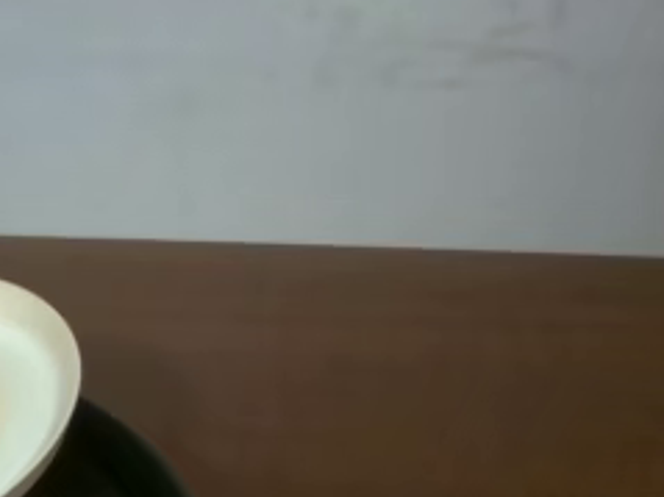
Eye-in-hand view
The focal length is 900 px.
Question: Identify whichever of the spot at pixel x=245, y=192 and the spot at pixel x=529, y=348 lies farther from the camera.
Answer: spot at pixel x=245, y=192

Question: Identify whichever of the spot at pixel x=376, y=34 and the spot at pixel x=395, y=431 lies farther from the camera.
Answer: spot at pixel x=376, y=34

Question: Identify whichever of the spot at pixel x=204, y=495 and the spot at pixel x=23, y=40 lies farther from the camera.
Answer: spot at pixel x=23, y=40

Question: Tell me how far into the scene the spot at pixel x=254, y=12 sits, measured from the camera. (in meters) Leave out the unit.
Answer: 0.596

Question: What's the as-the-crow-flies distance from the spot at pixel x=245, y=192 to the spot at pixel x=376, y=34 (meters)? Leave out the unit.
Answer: 0.137

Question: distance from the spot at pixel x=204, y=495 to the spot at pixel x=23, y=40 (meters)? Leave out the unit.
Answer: 0.360

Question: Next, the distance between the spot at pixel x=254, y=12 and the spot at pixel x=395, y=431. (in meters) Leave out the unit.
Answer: 0.301

